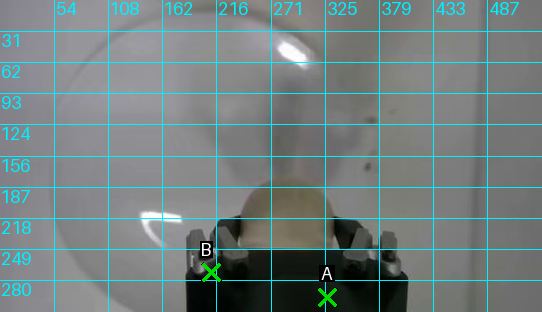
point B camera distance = 14 centimeters
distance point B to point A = 6 centimeters
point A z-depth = 13 centimeters
